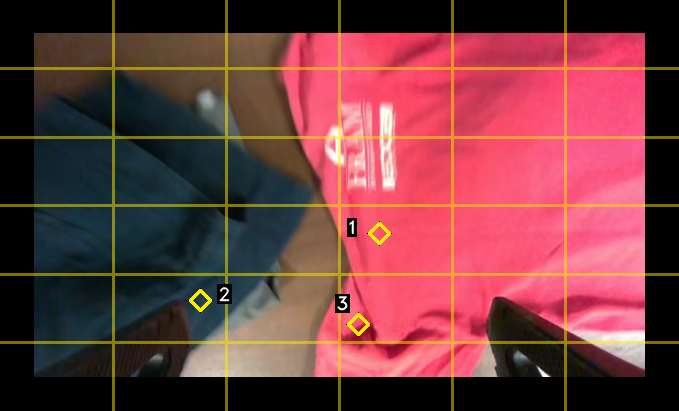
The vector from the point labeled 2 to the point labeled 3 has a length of 7.2 in.
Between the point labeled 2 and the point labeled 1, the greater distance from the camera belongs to the point labeled 1.
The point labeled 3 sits 14.5 in from the camera.
